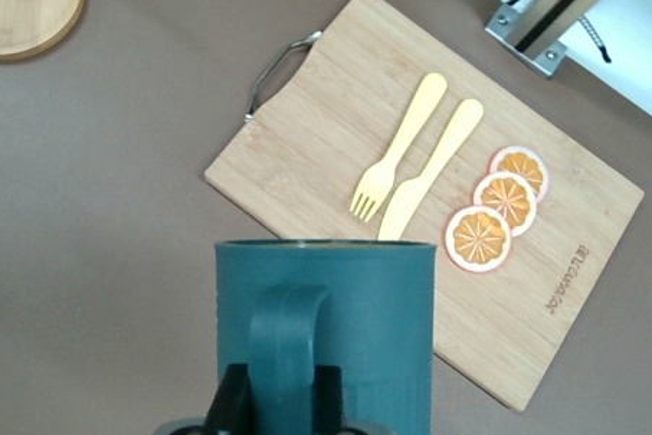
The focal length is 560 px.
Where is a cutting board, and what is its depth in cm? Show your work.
Location: (294, 163)
Edges: (287, 85), (582, 304)
Apparent span = sqrt((582 - 287)^2 + (304 - 85)^2) = 367 px
Physical span ≈ 32.3 cm
Depth = focal length * physical span / apparent span = 560 * 32.3 / 367 = 49.3 cm
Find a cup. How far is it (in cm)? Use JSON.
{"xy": [301, 304], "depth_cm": 14.9}
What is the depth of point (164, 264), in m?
0.457
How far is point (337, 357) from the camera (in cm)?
16.0
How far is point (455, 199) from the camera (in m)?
0.487
